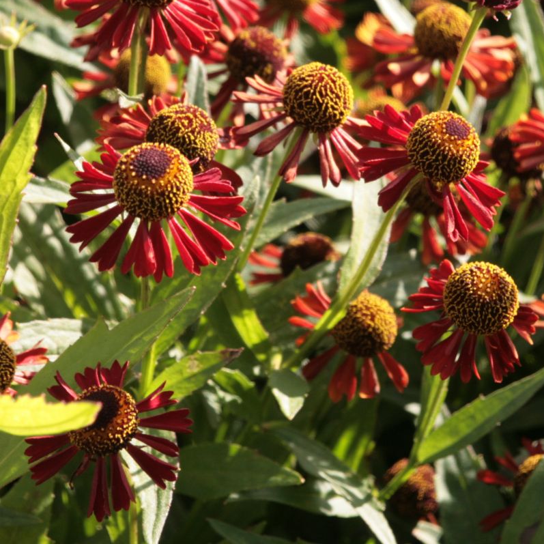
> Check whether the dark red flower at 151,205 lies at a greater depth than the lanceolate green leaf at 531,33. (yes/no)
no
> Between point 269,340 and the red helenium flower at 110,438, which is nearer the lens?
The red helenium flower at 110,438 is in front.
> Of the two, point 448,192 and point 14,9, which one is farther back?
Point 14,9 is more distant.
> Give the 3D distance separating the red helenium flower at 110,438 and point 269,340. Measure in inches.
The distance is about 3.3 inches.
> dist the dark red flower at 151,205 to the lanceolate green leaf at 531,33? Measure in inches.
About 7.7 inches, straight-line.
